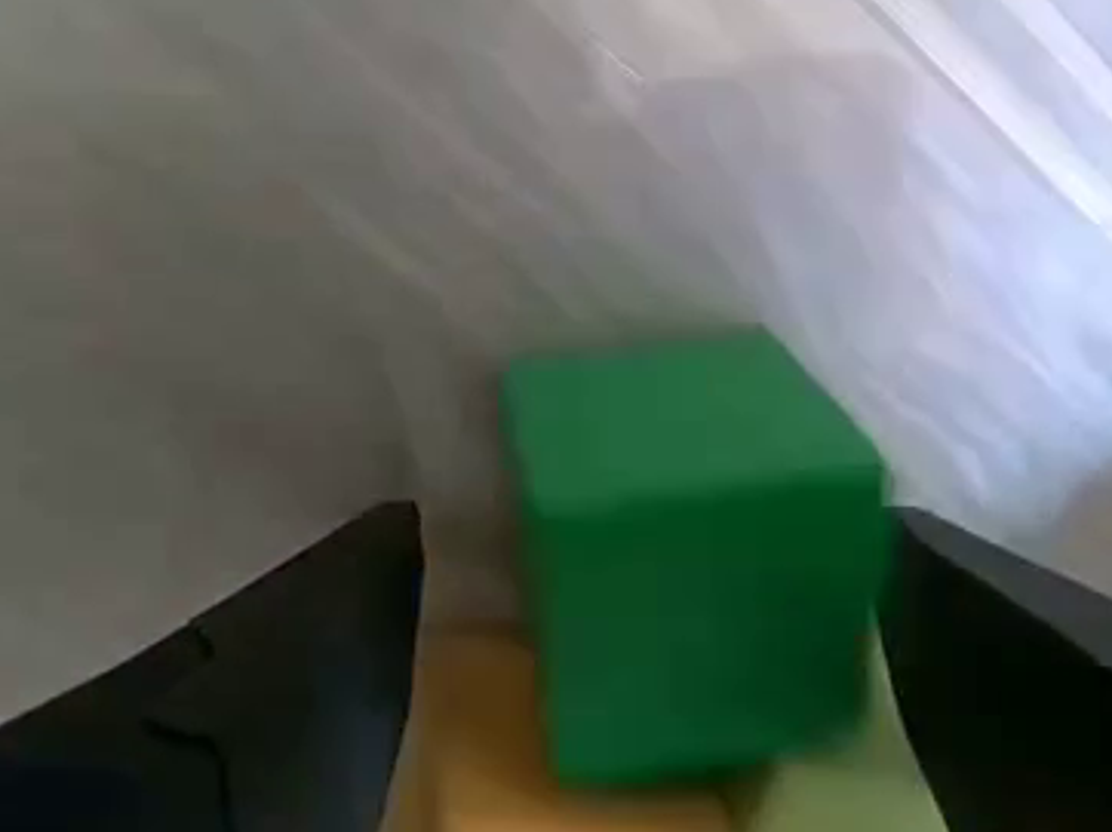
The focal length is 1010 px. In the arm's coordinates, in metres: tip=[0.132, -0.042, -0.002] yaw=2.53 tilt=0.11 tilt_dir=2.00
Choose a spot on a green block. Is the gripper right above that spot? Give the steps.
Green block: pixel (698, 465)
Spot straight below the gripper: (652, 556)
Gap right in the image ≈ 0.000 m
Gap up in the image ≈ 0.021 m
Image right, in the arm's axes = (cos(yaw), sin(yaw)) = (cos(2.53), sin(2.53)) = (-0.819, 0.574)
Image up, in the arm's axes = (-sin(yaw), cos(yaw)) = (-0.574, -0.819)
Move = gap right · image right + gap up · image up = 0.000 · (-0.819, 0.574) + 0.021 · (-0.574, -0.819) = (-0.012, -0.017) m
Target = tip + move = (0.132, -0.042) + (-0.012, -0.017) = (0.120, -0.059) m
Length of the move = √((-0.012)² + (-0.017)²) = 0.021 m
Lined up (within 0.02 m)? 0.021 ≥ 0.02, so no
